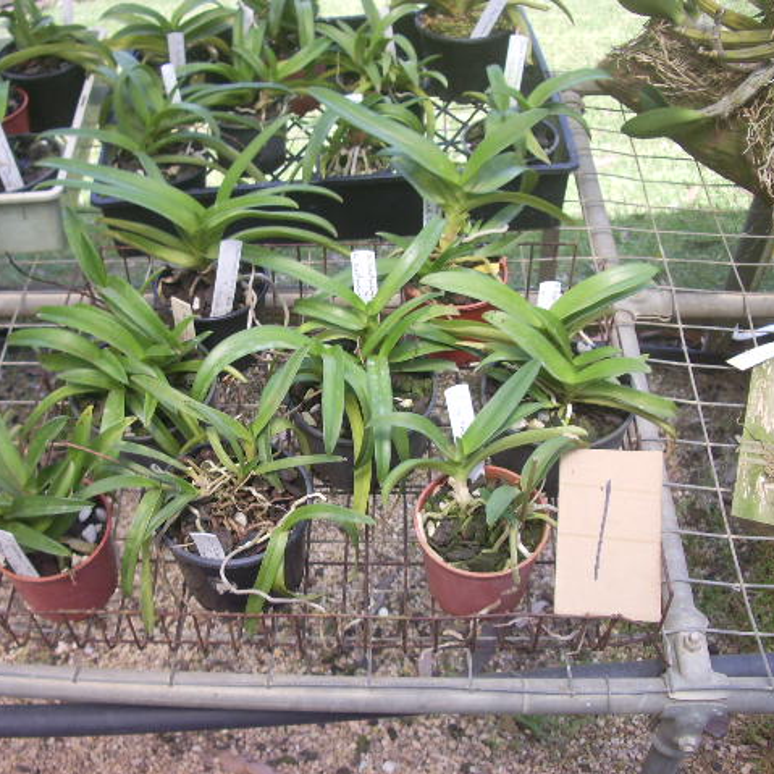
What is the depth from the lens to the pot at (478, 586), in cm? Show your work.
Edge pixels: (487, 465), (486, 613)
Actual span parallel to the image plane ≈ 11.8 cm
Span in pixels = √((487 - 486)² + (613 - 465)²) = 148 px
Focal length ≈ 1050 px
Distance = focal length · actual span / span in pixels = 1050 · 11.8 / 148 = 83.7 cm
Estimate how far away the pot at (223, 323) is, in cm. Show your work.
Edge pixels: (156, 300), (265, 300)
Actual span parallel to the image plane ≈ 10.7 cm
Span in pixels = 265 - 156 = 109 px
Distance = focal length · actual span / span in pixels = 1050 · 10.7 / 109 = 103.1 cm
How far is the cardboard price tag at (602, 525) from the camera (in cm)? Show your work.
Edge pixels: (612, 450), (607, 618)
Actual span parallel to the image plane ≈ 12.8 cm
Span in pixels = √((612 - 607)² + (618 - 450)²) = 168 px
Distance = focal length · actual span / span in pixels = 1050 · 12.8 / 168 = 80.0 cm
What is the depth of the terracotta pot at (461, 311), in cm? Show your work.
Edge pixels: (404, 297), (507, 265)
Actual span parallel to the image plane ≈ 10.4 cm
Span in pixels = √((507 - 404)² + (297 - 265)²) = 108 px
Distance = focal length · actual span / span in pixels = 1050 · 10.4 / 108 = 101.1 cm
